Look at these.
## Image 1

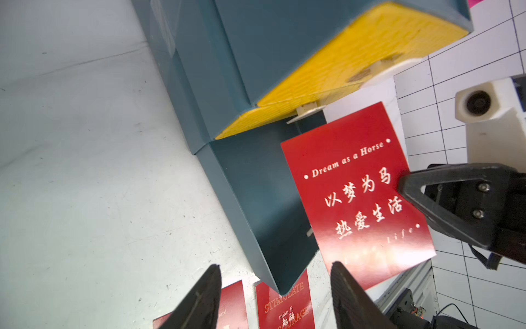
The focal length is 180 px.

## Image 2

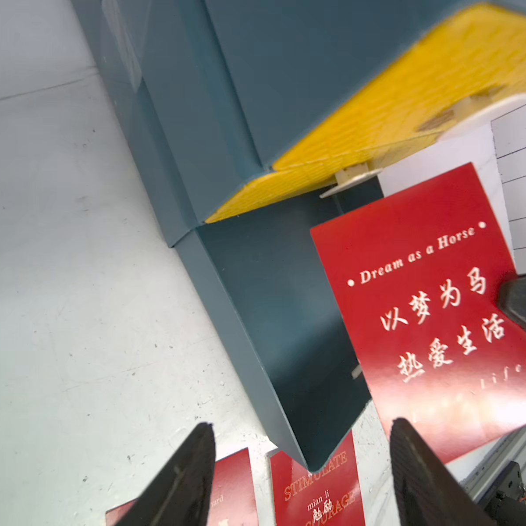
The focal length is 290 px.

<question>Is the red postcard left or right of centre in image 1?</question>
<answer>Right</answer>
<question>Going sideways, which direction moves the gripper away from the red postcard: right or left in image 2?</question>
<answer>Left</answer>
